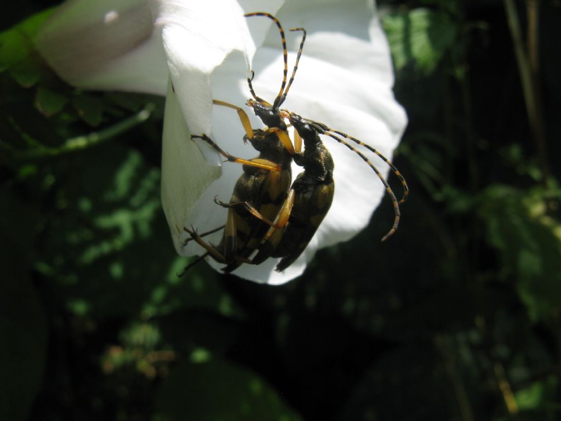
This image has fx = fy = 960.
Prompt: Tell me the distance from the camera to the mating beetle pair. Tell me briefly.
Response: It's about 9.0 cm away.

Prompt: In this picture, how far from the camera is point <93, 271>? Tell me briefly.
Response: Maybe 13.2 cm.

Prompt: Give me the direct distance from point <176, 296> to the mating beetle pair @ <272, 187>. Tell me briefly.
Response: My estimate is 4.8 cm.

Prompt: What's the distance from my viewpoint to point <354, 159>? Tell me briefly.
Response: Roughly 10.8 cm from the viewpoint.

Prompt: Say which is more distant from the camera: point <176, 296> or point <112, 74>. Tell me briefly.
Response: The farther one is point <176, 296>.

